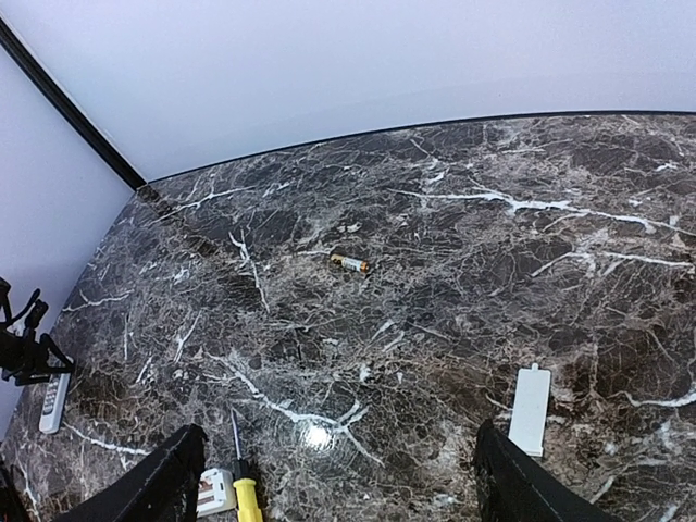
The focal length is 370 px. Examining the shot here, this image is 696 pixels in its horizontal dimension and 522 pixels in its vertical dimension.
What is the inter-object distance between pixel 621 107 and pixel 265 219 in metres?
0.49

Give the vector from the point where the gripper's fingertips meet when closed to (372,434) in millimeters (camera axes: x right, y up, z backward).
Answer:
(26, -78, -166)

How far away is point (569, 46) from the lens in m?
0.32

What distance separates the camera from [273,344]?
352 mm

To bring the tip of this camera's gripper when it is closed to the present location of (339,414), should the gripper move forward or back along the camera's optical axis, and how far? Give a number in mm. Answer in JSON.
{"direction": "forward", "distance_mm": 186}

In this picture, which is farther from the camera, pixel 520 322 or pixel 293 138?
pixel 293 138

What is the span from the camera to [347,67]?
0.45 m

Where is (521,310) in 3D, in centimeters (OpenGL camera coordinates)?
(14.3, -3.8, -26.5)

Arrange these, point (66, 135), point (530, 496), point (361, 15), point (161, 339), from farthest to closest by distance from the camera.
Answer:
point (66, 135)
point (161, 339)
point (361, 15)
point (530, 496)

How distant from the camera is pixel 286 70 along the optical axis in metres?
0.48

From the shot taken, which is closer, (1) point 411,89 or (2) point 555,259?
(2) point 555,259

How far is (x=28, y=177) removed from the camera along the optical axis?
2.010ft

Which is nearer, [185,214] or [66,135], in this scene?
[185,214]

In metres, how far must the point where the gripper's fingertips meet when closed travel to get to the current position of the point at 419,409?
0.18

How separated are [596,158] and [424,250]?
0.21 m

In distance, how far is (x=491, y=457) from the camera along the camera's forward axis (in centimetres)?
8.2

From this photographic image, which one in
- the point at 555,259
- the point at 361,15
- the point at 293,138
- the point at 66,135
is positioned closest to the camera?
the point at 555,259

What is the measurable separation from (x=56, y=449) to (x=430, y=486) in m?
0.54

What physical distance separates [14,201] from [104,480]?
2.051 feet

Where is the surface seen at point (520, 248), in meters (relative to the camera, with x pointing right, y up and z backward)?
(0.158, 0.012, -0.296)

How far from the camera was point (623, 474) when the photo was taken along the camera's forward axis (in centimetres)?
16.2

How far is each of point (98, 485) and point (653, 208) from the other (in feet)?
2.18

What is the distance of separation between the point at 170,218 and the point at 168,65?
0.880 feet

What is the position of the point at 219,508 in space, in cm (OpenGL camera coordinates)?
(-9.8, -20.4, -25.1)

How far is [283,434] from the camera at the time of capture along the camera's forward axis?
290 mm

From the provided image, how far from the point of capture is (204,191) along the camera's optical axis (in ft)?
2.01

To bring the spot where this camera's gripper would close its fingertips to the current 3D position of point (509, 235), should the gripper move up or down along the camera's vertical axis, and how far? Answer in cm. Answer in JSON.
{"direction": "up", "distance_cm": 7.6}
